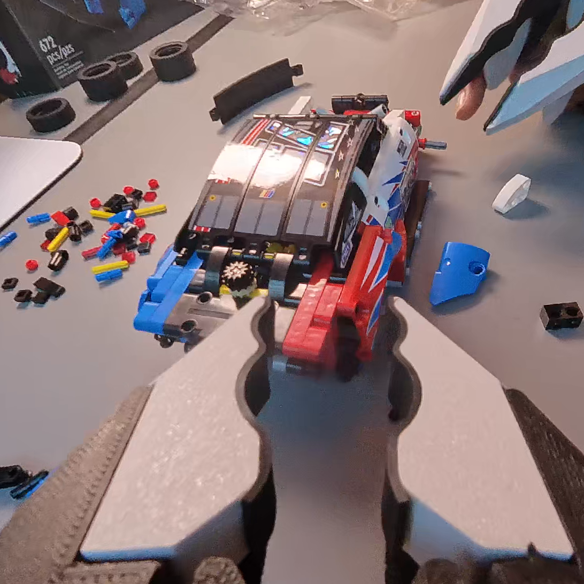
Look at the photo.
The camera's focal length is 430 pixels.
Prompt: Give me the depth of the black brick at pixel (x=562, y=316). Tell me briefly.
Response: Close to 7.7 in.

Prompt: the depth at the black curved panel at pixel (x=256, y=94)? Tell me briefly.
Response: Around 16.7 in.

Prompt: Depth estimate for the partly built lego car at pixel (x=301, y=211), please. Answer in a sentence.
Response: The depth is 7.9 in.

